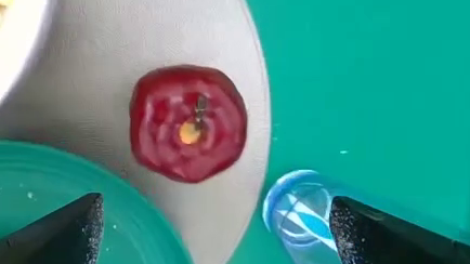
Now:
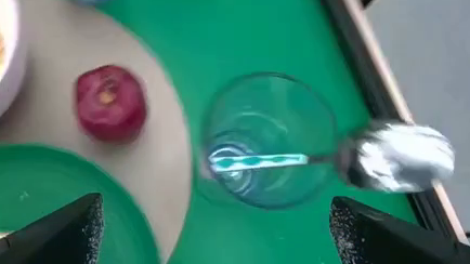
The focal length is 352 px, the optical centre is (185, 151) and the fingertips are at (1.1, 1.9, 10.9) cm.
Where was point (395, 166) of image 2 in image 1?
out of view
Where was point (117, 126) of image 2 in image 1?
[195, 181]
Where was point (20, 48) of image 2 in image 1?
out of view
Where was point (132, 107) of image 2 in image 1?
[225, 157]
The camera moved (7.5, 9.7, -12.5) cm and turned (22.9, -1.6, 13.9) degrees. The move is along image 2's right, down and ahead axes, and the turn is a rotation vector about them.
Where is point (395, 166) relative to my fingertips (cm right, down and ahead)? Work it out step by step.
Match in image 1: out of view, so can't triangulate
Estimated depth ≈ 19.8 cm
Right of the camera = (x - centre x) · depth / focal length = (395 - 185) · 19.8 / 352 = 11.8 cm
Down from the camera = (y - centre y) · depth / focal length = (166 - 151) · 19.8 / 352 = 0.8 cm
From the fingertips = (right, down, depth) - fingertips = (11.8, 0.8, 19.8) - (1.1, 1.9, 10.9) = (10.7, -1.1, 8.9) cm
Would the fingertips close on that exact spot? no
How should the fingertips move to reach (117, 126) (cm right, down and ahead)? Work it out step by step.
Match in image 1: (195, 181)
Lens distortion: small
Without the rotation = (195, 181) rotated by (-22.9, 1.6, -13.9) degrees = (233, 330)
Disparity in y = 330 - 126 = 204 px
Pixels from centre = 330 - 151 = 179 px
Depth = (focal length · move down - pixels from centre · move ahead) / disparity = (352 · 9.7 - 179 · (-12.5)) / 204 = (3414.4 - (-2237.5)) / 204 = 5651.9 / 204 = 27.7 cm
Right of the camera = (x - centre x) · depth / focal length = (117 - 185) · 27.7 / 352 = -5.4 cm
Down from the camera = (y - centre y) · depth / focal length = (126 - 151) · 27.7 / 352 = -2.0 cm
From the fingertips = (right, down, depth) - fingertips = (-5.4, -2.0, 27.7) - (1.1, 1.9, 10.9) = (-6.5, -3.9, 16.8) cm
Would the fingertips close on that exact spot? no
